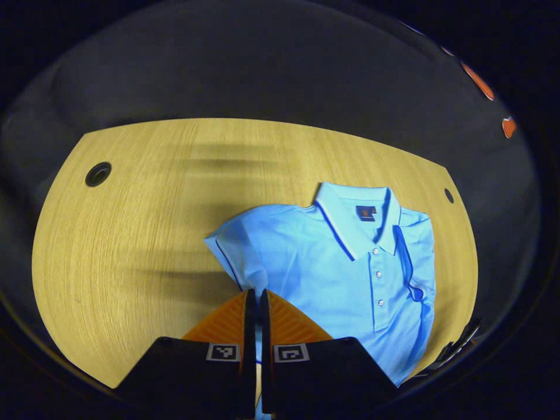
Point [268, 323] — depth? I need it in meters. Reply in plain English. Close to 0.088 m.
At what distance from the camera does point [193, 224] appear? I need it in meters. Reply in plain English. The camera is 0.207 m from point [193, 224].
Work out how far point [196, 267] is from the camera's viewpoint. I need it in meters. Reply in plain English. It's 0.184 m away.
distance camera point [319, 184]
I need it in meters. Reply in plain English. The depth is 0.280 m.
